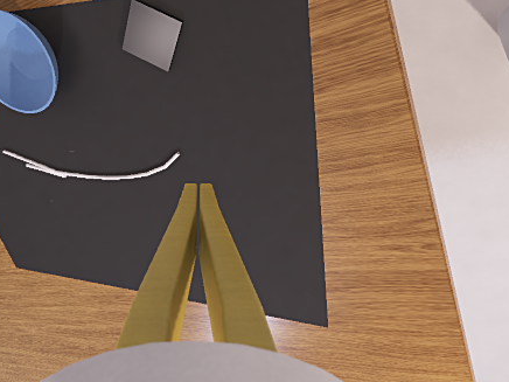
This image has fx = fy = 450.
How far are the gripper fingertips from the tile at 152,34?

Around 30.3 centimetres to the tile at 152,34.

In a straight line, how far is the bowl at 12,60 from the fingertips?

43.6 centimetres in a straight line.

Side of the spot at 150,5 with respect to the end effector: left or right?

The answer is left.

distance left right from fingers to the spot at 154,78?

Maybe 4.7 centimetres to the left.

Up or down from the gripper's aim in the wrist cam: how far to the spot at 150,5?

That's 5.8 centimetres up, gripper frame.

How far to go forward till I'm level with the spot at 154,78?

31.3 centimetres or so.

